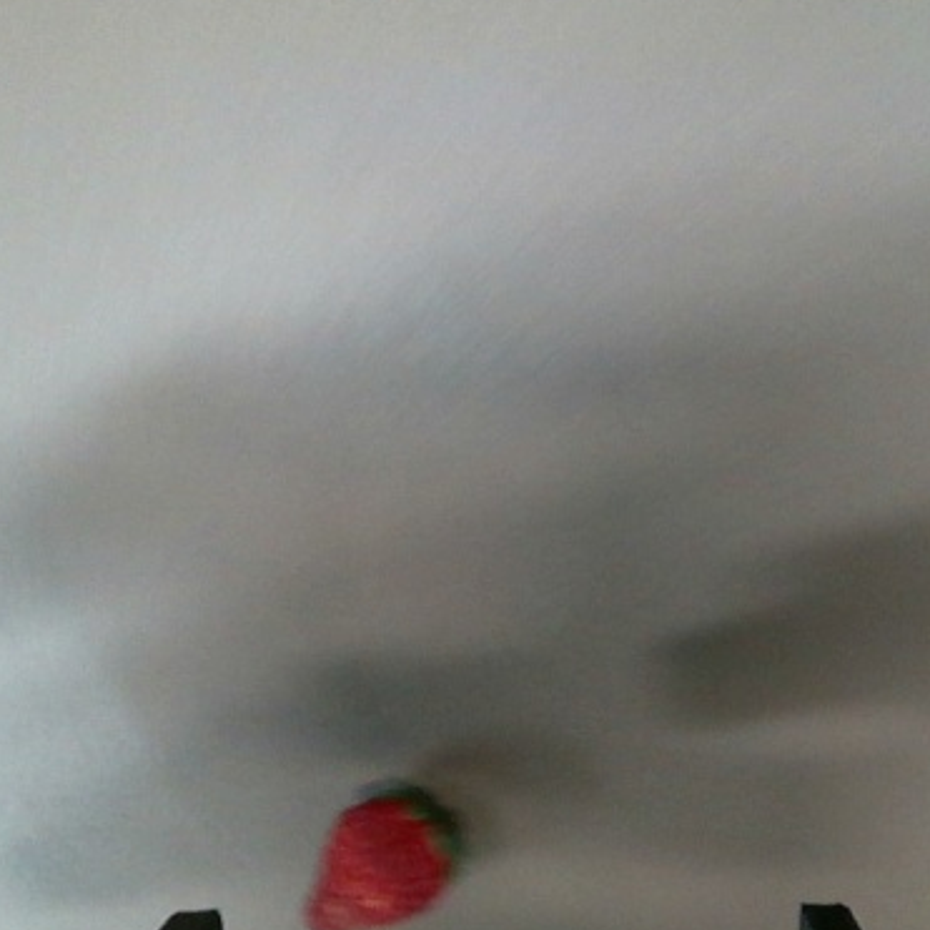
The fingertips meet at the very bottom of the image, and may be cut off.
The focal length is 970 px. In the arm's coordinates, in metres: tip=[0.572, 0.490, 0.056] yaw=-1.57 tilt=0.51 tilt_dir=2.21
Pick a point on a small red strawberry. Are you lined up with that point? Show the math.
Small red strawberry: at (389, 858)
Going straight down, the gripper lands at: (626, 753)
Gap right in the image ≈ -0.055 m
Gap up in the image ≈ -0.036 m
Image right, in the arm's axes = (cos(yaw), sin(yaw)) = (cos(-1.57), sin(-1.57)) = (0.001, -1.000)
Image up, in the arm's axes = (-sin(yaw), cos(yaw)) = (1.000, 0.001)
Move = gap right × image right + gap up × image up = -0.055 × (0.001, -1.000) + (-0.036) × (1.000, 0.001) = (-0.036, 0.055) m
Target = tip + move = (0.572, 0.490) + (-0.036, 0.055) = (0.536, 0.545) m
Length of the move = √((-0.036)² + 0.055²) = 0.066 m
Lined up (within 0.02 m)? 0.066 ≥ 0.02, so no
